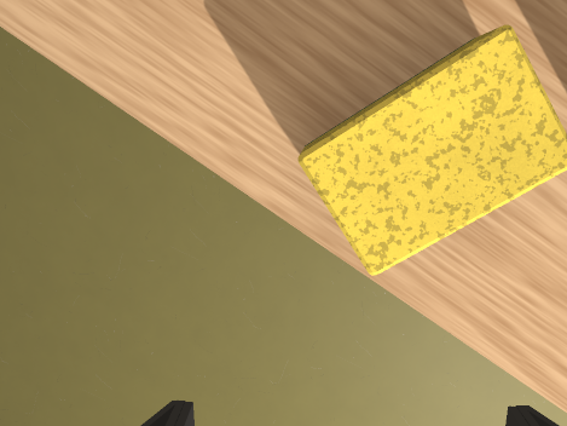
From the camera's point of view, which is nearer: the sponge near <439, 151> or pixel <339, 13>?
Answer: The sponge near <439, 151>
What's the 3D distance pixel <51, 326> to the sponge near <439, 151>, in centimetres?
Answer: 98.6 cm
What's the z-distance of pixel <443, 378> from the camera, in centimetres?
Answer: 90.1 cm
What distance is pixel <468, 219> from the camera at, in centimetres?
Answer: 18.0 cm
